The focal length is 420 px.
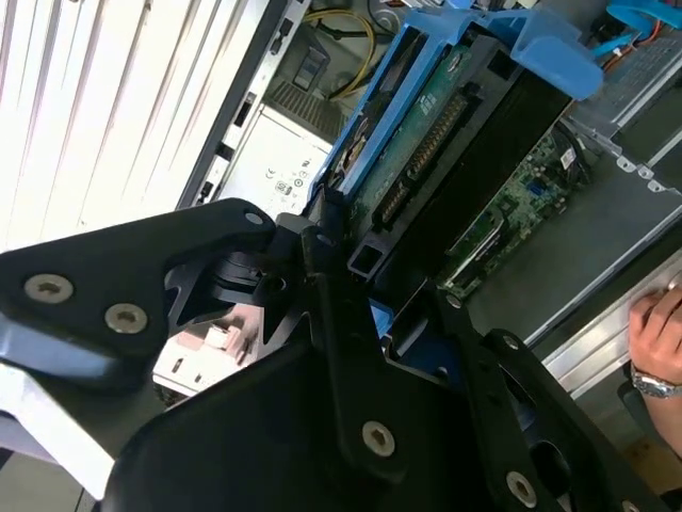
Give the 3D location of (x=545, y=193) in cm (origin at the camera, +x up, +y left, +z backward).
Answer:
(6.8, -23.5, -48.0)

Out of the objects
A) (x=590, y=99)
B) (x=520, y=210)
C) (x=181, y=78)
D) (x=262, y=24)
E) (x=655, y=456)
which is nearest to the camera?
(x=262, y=24)

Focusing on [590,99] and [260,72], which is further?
[590,99]

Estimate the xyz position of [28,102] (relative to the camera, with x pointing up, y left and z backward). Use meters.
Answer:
(0.169, 0.350, -0.469)

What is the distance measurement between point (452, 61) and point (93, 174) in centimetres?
51.7

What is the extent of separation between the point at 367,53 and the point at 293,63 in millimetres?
156

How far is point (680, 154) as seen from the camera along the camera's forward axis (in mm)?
314

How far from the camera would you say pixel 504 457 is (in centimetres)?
7.5

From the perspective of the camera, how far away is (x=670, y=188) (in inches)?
12.82

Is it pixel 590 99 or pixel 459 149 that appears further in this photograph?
pixel 590 99

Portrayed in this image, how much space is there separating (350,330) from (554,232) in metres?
0.448

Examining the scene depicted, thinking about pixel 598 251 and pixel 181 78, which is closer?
pixel 598 251

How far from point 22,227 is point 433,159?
63.1 cm

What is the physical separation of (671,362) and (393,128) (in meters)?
0.610

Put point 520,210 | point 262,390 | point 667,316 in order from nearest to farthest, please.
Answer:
point 262,390
point 520,210
point 667,316

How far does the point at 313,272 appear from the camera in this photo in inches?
4.07

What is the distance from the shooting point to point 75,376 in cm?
6.6

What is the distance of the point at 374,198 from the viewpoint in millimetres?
129

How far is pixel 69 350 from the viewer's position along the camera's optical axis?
6.3 centimetres

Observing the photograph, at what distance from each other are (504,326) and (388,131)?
36.9 cm

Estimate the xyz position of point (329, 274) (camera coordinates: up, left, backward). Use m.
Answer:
(-0.005, 0.002, -0.104)

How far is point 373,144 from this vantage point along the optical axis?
5.86 inches

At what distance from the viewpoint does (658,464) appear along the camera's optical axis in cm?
217.7
